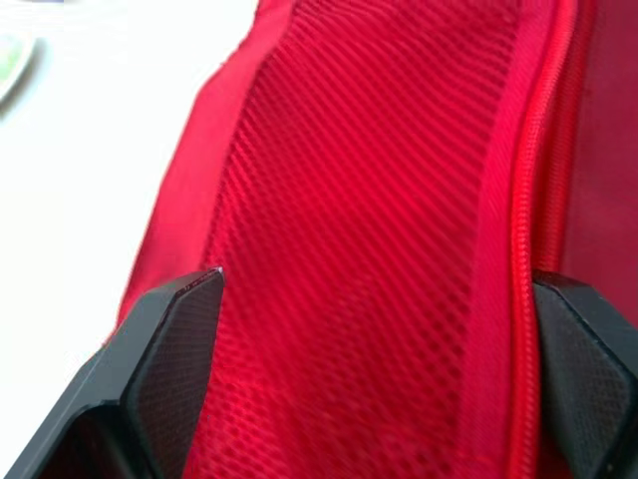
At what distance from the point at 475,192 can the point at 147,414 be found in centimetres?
8.3

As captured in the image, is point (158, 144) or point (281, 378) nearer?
point (281, 378)

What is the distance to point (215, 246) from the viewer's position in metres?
0.13

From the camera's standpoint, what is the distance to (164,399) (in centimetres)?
6.6

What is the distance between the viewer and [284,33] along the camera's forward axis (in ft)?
0.49

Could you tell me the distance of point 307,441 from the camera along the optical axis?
0.10 meters

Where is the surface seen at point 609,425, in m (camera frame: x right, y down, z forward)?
(0.045, 0.029, 0.061)

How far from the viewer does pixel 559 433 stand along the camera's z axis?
0.07 metres

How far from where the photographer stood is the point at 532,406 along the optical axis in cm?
7.4

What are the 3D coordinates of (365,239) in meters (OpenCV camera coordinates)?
(0.013, 0.000, 0.110)

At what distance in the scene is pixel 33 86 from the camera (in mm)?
280

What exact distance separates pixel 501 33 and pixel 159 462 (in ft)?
0.43

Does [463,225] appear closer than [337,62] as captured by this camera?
Yes

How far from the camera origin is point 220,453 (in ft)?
0.33

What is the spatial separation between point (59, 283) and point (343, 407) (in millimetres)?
154

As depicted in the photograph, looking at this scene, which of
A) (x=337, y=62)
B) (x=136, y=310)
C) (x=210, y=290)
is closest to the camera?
(x=136, y=310)

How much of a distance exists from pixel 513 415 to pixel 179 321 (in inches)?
2.60

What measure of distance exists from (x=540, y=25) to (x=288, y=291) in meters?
0.10

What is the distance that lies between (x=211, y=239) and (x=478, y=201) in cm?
8.3

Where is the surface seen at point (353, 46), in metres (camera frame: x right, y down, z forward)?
(0.011, -0.067, 0.135)

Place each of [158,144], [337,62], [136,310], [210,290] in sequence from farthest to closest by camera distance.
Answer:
[158,144], [337,62], [210,290], [136,310]

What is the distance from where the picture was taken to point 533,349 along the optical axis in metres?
0.08
